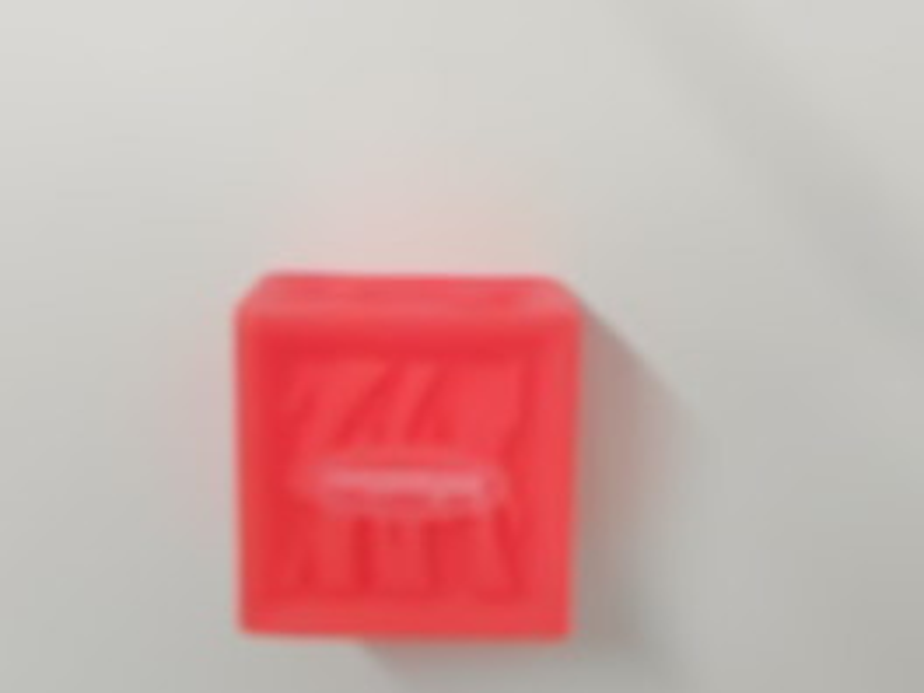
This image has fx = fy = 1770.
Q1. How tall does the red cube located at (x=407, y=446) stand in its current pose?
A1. 49 millimetres.

